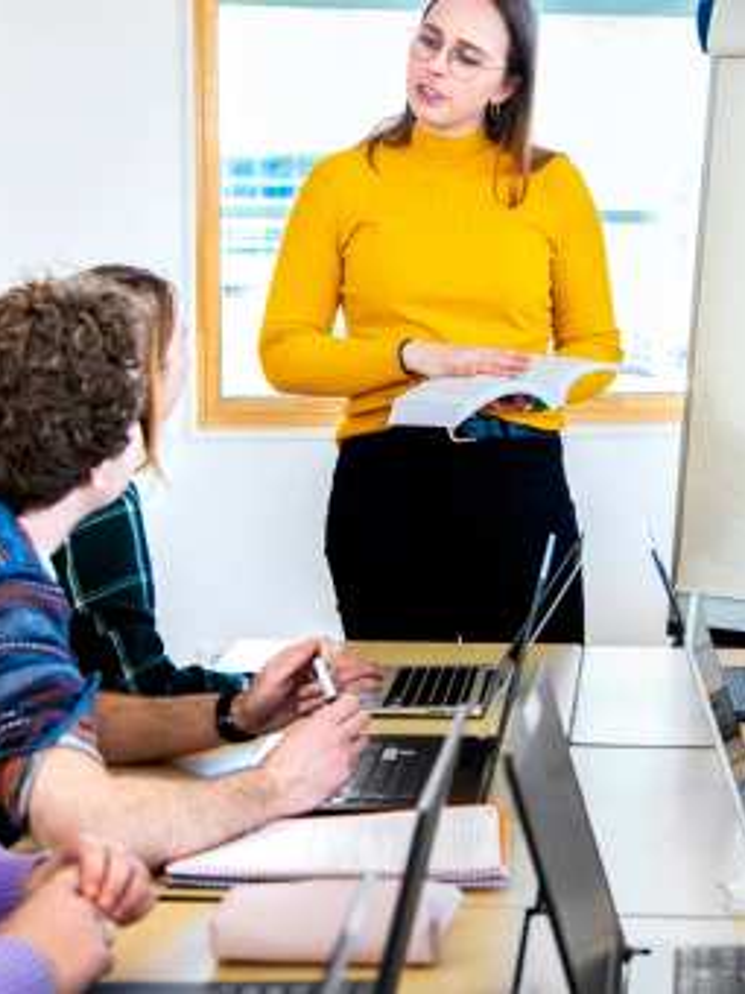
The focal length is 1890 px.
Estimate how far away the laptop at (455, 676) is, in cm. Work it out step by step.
Opposite edges: (371, 703), (566, 587)
Actual size ~ 28.1 cm
Size in pixels = sqrt((566 - 371)**2 + (703 - 587)**2) = 227 px
Distance from the camera = focal length * actual size / size in pixels = 1890 * 28.1 / 227 = 234.0 cm
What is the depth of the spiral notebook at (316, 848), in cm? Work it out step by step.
Opposite edges: (169, 865), (506, 865)
Actual size ~ 29.5 cm
Size in pixels = 506 - 169 = 337 px
Distance from the camera = focal length * actual size / size in pixels = 1890 * 29.5 / 337 = 165.4 cm
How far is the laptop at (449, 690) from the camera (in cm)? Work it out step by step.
Opposite edges: (580, 534), (319, 812)
Actual size ~ 38.9 cm
Size in pixels = sqrt((580 - 319)**2 + (812 - 534)**2) = 381 px
Distance from the camera = focal length * actual size / size in pixels = 1890 * 38.9 / 381 = 193.0 cm
